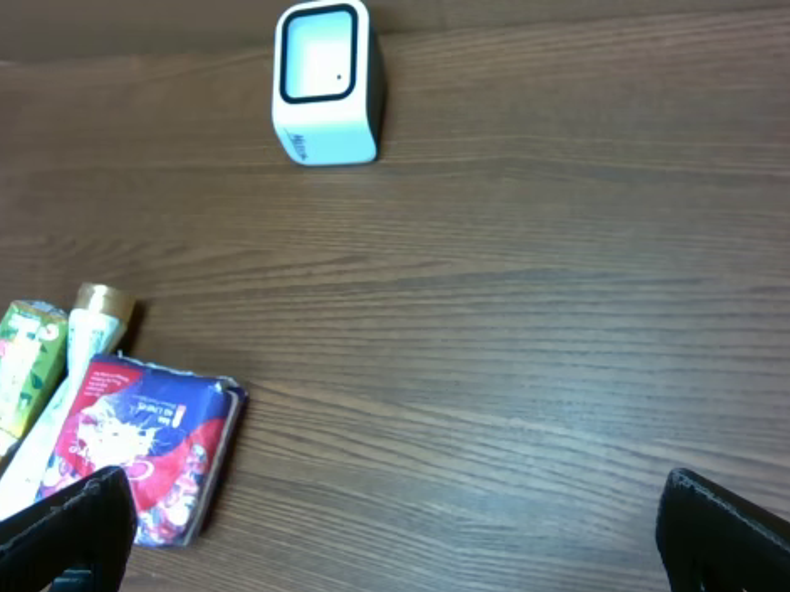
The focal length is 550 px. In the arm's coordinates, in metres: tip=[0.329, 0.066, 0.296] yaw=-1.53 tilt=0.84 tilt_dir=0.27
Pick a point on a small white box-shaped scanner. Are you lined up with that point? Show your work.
Small white box-shaped scanner: pixel (327, 98)
Where the gripper would land if it went straight down: (505, 511)
Offset right in the image ≈ -0.121 m
Offset up in the image ≈ 0.328 m
Image right, in the arm's axes = (cos(yaw), sin(yaw)) = (cos(-1.53), sin(-1.53)) = (0.041, -0.999)
Image up, in the arm's axes = (-sin(yaw), cos(yaw)) = (0.999, 0.041)
Move = offset right × image right + offset up × image up = -0.121 × (0.041, -0.999) + 0.328 × (0.999, 0.041) = (0.323, 0.134) m
New position = tip + move = (0.329, 0.066) + (0.323, 0.134) = (0.652, 0.200) m
Length of the move = √(0.323² + 0.134²) = 0.350 m
Lined up (within 0.02 m)? 0.350 ≥ 0.02, so no
